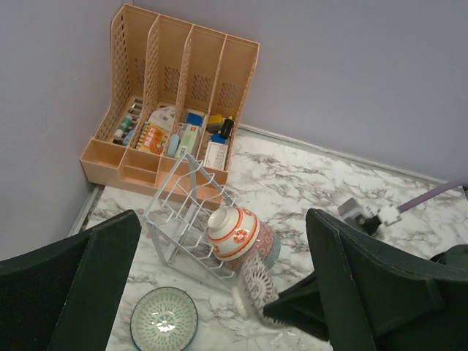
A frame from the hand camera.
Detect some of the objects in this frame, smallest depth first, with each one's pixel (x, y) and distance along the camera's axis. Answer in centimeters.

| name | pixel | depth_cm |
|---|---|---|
| white and orange bowl | [232, 231] | 50.9 |
| green patterned plate | [164, 319] | 55.4 |
| white wire dish rack | [176, 217] | 67.8 |
| beige plastic storage organizer | [157, 59] | 72.9 |
| black bottle | [227, 127] | 82.9 |

